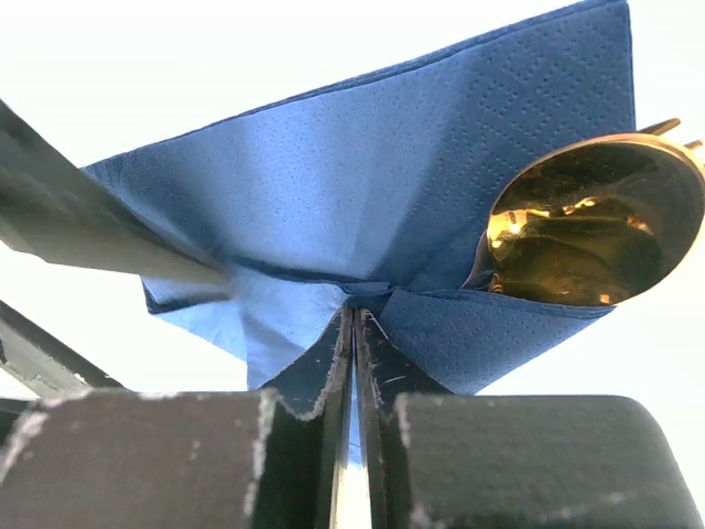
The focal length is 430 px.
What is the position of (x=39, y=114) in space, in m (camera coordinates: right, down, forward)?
(-0.131, -0.063, 0.176)

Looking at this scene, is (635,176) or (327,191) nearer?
(635,176)

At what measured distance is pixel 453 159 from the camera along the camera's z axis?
0.341ft

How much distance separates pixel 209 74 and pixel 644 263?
0.402 feet

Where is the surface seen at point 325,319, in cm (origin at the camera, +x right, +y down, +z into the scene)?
(-1.1, 1.8, 15.3)

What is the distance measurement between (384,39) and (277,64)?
3.2 centimetres

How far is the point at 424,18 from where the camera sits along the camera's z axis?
0.303 ft

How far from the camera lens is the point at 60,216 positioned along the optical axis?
0.12 metres

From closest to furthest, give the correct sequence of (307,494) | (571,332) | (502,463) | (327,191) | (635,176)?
(502,463), (307,494), (635,176), (571,332), (327,191)

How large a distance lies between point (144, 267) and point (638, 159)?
0.461 feet

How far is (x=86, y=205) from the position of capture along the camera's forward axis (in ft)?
0.40

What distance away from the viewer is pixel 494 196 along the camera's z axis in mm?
103

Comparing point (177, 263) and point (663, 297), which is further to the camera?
point (177, 263)

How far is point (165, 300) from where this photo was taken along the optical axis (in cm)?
19.2

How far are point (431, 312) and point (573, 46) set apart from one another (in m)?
0.07

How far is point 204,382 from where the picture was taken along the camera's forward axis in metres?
0.25

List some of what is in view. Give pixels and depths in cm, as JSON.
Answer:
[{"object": "napkin", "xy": [365, 187], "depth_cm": 12.1}]

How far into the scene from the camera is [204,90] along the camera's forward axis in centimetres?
13.1
